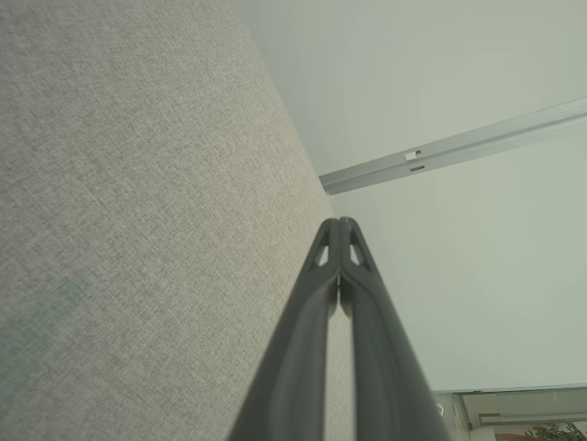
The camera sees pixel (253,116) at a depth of 0.271 metres.
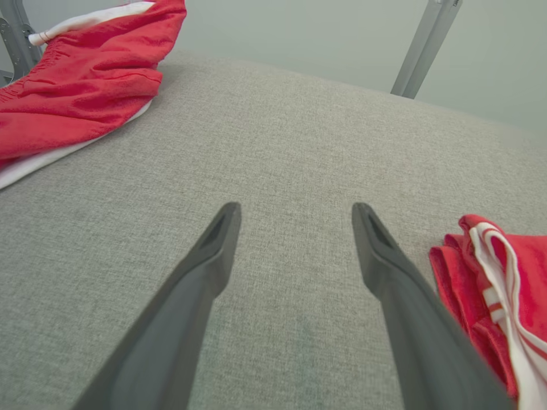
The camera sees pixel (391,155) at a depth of 0.249 metres.
